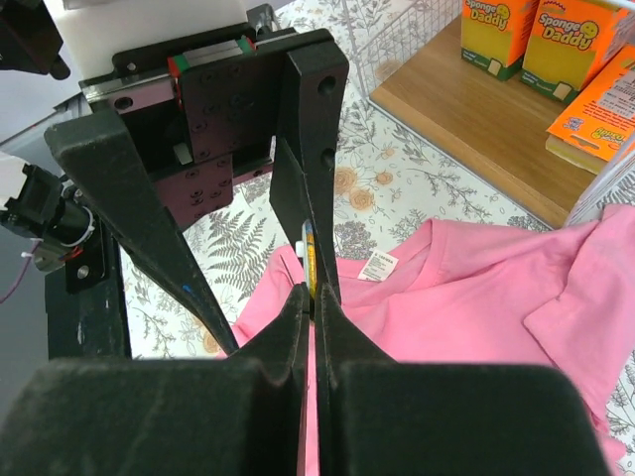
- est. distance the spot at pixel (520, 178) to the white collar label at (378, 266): 181 millimetres.
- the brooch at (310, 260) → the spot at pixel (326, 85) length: 65 millimetres.
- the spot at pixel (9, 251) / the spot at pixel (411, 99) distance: 678 millimetres.
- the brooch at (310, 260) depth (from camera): 142 millimetres.
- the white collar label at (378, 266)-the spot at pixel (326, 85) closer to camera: The spot at pixel (326, 85).
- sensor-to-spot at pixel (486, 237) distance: 402 millimetres.
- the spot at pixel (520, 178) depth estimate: 421 millimetres.
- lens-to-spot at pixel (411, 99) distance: 499 millimetres.
